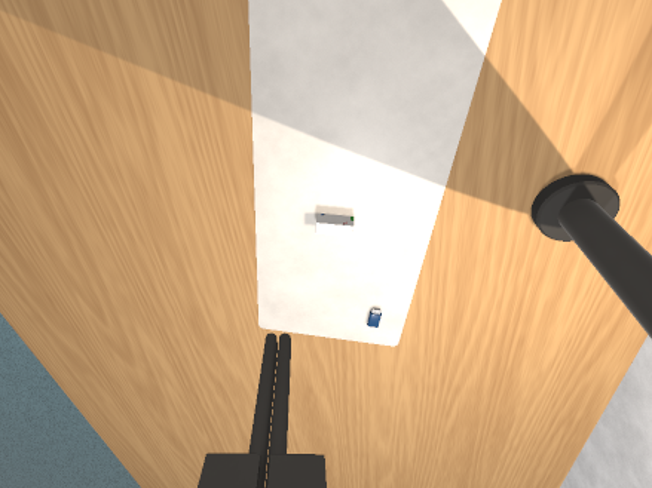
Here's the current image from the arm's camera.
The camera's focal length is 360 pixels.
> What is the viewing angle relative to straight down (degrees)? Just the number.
38
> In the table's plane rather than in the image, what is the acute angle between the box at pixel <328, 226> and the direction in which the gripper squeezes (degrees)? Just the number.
2
